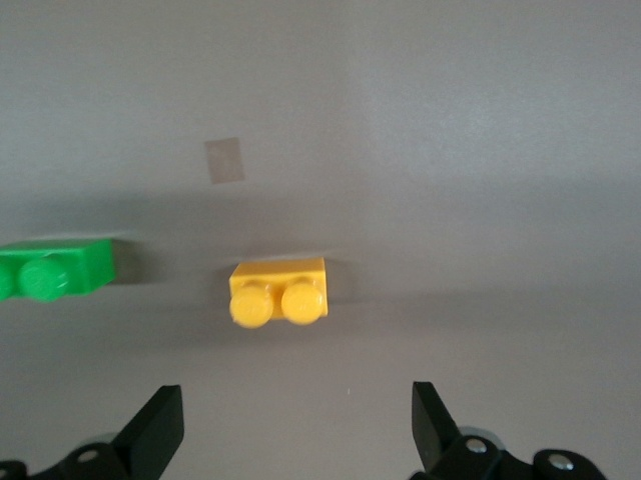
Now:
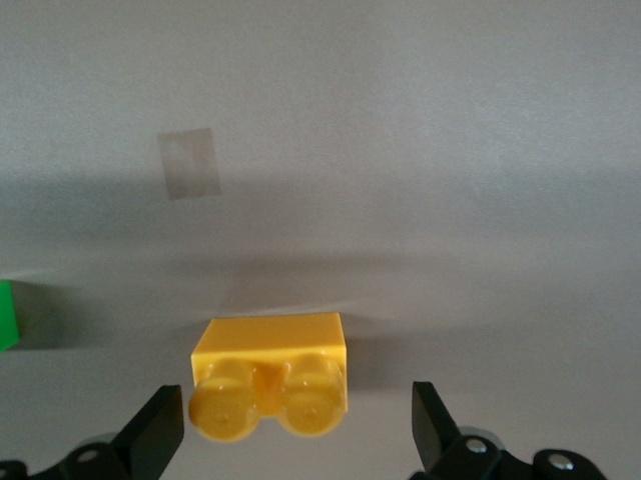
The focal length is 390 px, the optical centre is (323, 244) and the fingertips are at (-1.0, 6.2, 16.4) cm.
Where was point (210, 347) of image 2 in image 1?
[241, 273]
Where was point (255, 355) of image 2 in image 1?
[268, 278]
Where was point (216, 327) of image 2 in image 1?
[243, 265]
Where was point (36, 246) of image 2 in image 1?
[126, 216]
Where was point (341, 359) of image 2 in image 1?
[322, 279]
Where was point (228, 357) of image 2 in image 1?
[252, 278]
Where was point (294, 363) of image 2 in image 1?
[292, 281]
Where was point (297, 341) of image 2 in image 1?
[294, 270]
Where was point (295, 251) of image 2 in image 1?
[294, 217]
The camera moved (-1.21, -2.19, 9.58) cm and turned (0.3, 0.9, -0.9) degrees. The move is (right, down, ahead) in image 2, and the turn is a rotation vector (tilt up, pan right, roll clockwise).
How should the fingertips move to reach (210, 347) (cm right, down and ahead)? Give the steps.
Match in image 1: (241, 273)
Lens distortion: small
Without the rotation = (241, 273) rotated by (-0.3, -0.9, 0.9) degrees = (234, 274)
Shift in y = 274 − 347 = -73 px
Pixels from centre = 274 − 244 = 30 px
Depth = (focal length × move down − pixels from centre × move ahead) / shift = (390 × (-2.19) − 30 × 9.58) / (-73) = (-854.1 − 287.4) / (-73) = -1141.5 / (-73) = 15.6 cm
Right of the camera = (x − centre x) × depth / focal length = (210 − 323) × 15.6 / 390 = -4.5 cm
Down from the camera = (y − centre y) × depth / focal length = (347 − 244) × 15.6 / 390 = 4.1 cm
From the fingertips = (right, down, depth) − fingertips = (-4.5, 4.1, 15.6) − (-1.0, 6.2, 16.4) = (-3.5, -2.1, -0.8) cm
Between the fingers? no
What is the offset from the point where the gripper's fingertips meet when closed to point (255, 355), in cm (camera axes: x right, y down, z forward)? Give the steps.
Match in image 1: (268, 278)
Lens distortion: small
Without the rotation = (268, 278) rotated by (-0.3, -0.9, 0.9) degrees = (261, 279)
Shift in y = 279 − 355 = -76 px
Pixels from centre = 279 − 244 = 35 px
Depth = (focal length × move down − pixels from centre × move ahead) / shift = (390 × (-2.19) − 35 × 9.58) / (-76) = (-854.1 − 335.3) / (-76) = -1189.4 / (-76) = 15.7 cm
Right of the camera = (x − centre x) × depth / focal length = (255 − 323) × 15.7 / 390 = -2.7 cm
Down from the camera = (y − centre y) × depth / focal length = (355 − 244) × 15.7 / 390 = 4.5 cm
From the fingertips = (right, down, depth) − fingertips = (-2.7, 4.5, 15.7) − (-1.0, 6.2, 16.4) = (-1.7, -1.7, -0.7) cm
Between the fingers? no
